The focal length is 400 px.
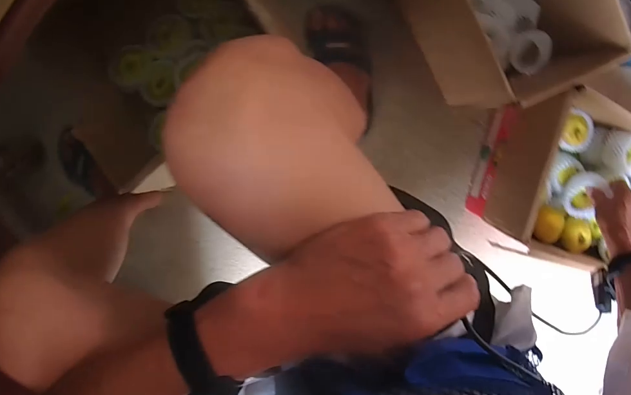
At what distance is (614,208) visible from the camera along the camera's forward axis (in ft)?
1.548

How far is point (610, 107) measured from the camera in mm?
488

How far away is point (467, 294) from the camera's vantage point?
0.780 ft

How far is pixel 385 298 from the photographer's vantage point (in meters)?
0.218

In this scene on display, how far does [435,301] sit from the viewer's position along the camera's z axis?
0.226 metres

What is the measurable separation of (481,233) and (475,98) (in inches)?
13.21

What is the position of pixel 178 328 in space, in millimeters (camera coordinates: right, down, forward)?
(-93, 80, 239)

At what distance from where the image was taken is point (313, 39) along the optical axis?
0.671 m

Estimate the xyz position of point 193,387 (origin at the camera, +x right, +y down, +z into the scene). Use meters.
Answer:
(-0.085, 0.117, 0.228)

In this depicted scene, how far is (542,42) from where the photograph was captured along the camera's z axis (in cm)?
57.9

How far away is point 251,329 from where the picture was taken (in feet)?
0.746

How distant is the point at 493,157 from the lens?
2.193 ft

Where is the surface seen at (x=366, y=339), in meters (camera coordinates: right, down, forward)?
(0.028, 0.083, 0.221)
